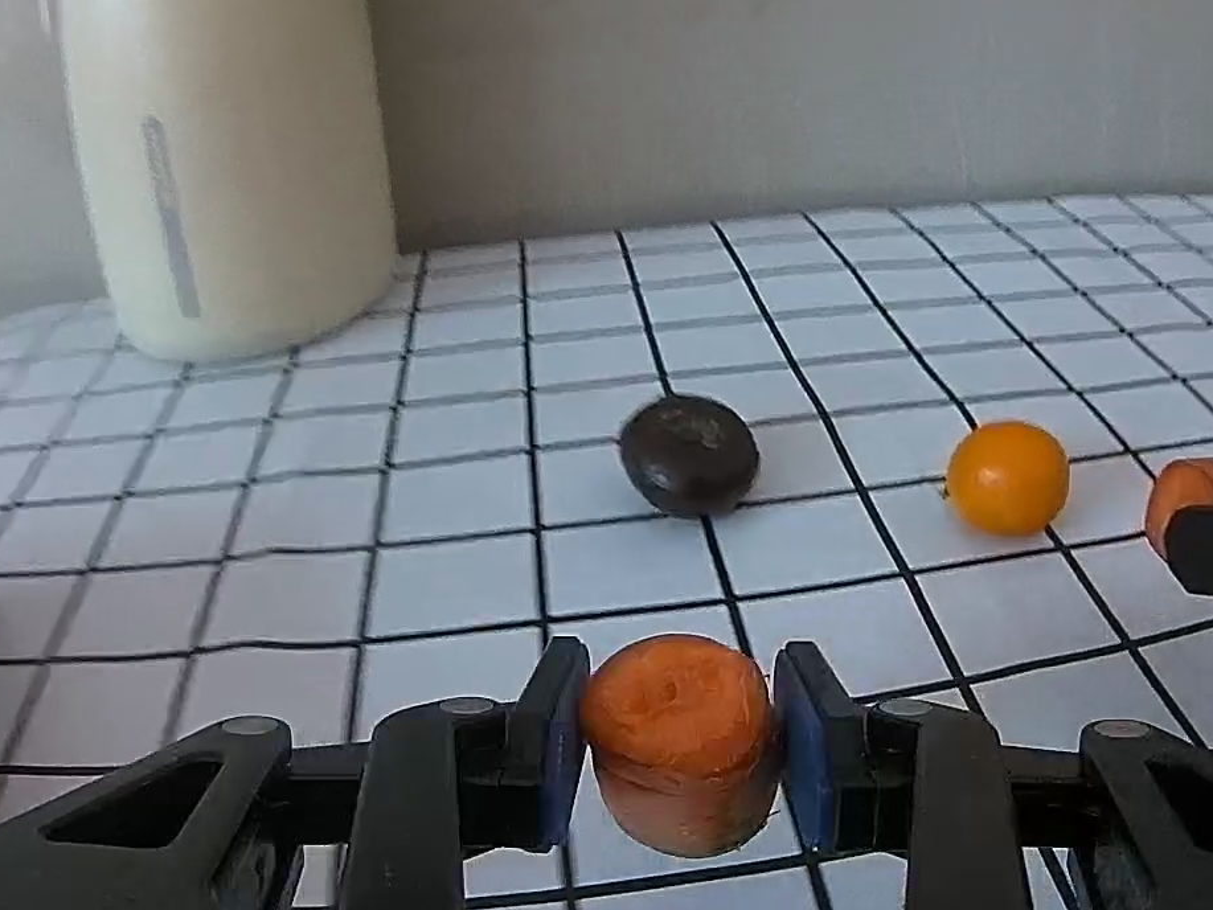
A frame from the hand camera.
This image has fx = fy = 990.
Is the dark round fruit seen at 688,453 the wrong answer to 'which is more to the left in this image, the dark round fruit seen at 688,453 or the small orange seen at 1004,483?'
no
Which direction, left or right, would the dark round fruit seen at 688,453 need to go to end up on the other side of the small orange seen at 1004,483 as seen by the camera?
right
